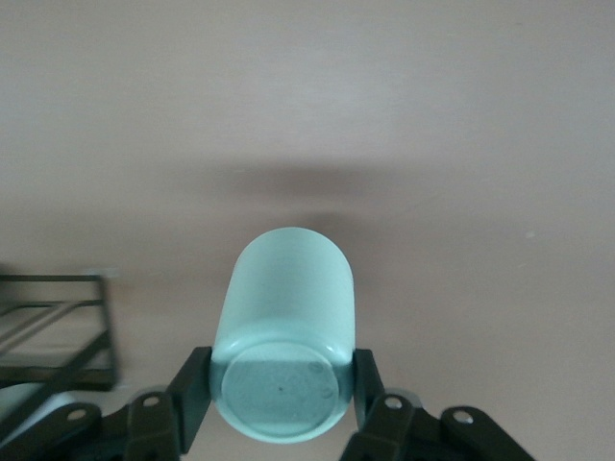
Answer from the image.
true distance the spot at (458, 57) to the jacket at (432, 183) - Not visible
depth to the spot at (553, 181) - 0.34 meters
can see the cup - 1
